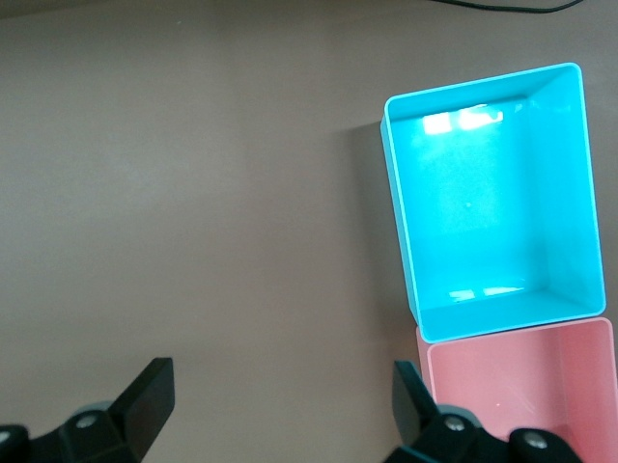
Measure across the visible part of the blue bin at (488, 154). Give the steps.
Actual size ≈ 33.1 cm
Edge pixels: (477, 80), (517, 327)
Size in pixels = sqrt((517 - 477)^2 + (327 - 80)^2) = 250 px
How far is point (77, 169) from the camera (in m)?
0.59
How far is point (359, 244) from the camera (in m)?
0.59
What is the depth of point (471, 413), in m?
0.61
